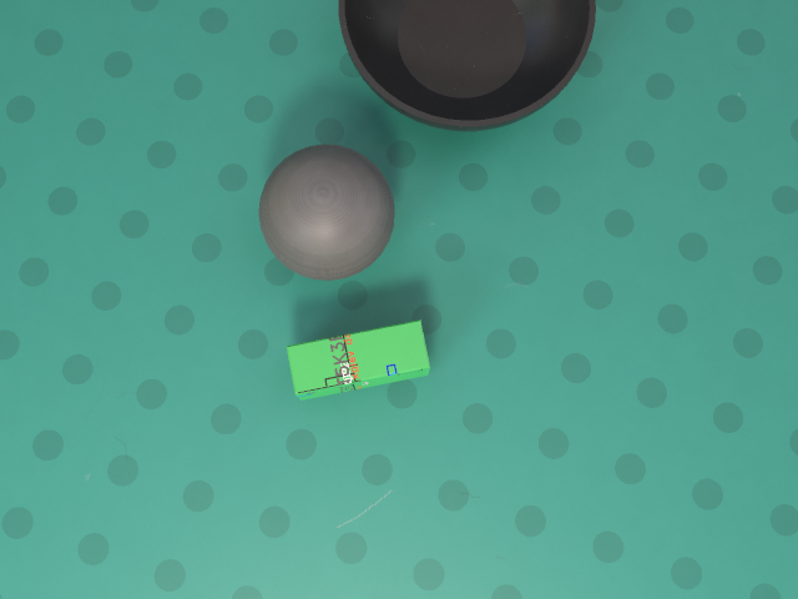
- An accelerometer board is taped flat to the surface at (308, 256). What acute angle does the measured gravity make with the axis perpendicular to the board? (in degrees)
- Approximately 57°
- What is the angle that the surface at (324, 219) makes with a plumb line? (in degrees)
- Approximately 68°
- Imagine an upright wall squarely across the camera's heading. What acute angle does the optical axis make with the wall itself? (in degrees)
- Approximately 11°
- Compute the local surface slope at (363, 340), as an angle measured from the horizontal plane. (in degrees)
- Approximately 1°
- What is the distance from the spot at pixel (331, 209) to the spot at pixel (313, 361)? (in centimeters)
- Approximately 7 centimetres
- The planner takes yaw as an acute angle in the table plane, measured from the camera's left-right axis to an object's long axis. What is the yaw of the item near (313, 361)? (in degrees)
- Approximately 11°
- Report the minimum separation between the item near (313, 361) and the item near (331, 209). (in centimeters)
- Approximately 3 centimetres
